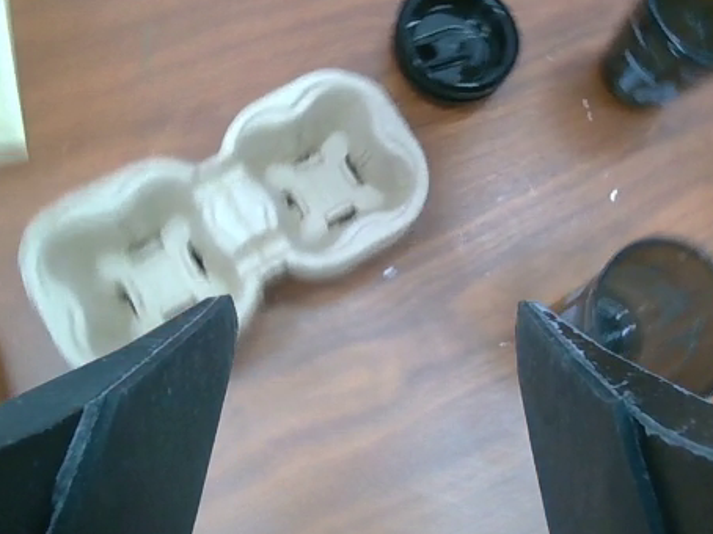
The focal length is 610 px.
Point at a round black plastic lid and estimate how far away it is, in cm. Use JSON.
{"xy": [454, 32], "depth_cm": 43.8}
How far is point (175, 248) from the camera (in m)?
0.356
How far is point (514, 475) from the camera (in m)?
0.379
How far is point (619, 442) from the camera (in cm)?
7.9
